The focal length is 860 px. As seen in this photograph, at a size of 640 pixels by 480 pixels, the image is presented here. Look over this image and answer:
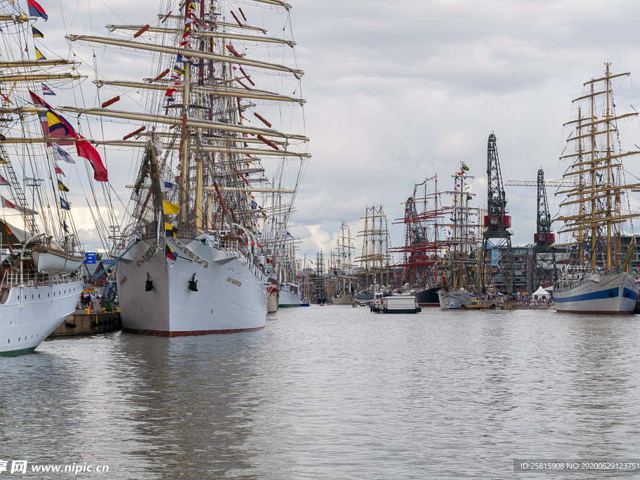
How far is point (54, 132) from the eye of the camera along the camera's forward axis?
40349mm

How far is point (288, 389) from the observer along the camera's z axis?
29.3 meters

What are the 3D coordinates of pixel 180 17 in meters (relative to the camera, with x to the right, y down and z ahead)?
(-10.23, -16.38, 63.04)

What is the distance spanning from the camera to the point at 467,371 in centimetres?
3628

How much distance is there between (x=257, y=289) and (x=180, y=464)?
170 feet

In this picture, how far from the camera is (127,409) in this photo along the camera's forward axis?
24424 mm

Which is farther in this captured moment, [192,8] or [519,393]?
[192,8]

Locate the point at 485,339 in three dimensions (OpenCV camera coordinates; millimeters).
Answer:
(11606, 6934, 59995)

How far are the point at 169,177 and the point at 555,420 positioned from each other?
46.3m

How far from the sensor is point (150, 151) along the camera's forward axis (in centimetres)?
5047

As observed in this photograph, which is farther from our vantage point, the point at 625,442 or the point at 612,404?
the point at 612,404

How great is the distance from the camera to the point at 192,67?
230ft

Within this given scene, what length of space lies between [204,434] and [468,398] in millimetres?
10412

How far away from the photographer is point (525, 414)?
24.4 metres

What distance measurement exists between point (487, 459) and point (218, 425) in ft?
23.3

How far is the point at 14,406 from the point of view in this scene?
973 inches

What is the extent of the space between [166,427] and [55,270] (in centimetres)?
2396

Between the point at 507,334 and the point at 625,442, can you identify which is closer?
the point at 625,442

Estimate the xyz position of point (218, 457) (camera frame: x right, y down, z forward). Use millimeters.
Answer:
(-2149, 4579, 18079)

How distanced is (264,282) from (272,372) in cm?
4133

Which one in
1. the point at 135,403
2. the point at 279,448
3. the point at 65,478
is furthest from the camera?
the point at 135,403

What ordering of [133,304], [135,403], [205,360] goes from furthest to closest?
1. [133,304]
2. [205,360]
3. [135,403]

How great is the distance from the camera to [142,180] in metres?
53.0
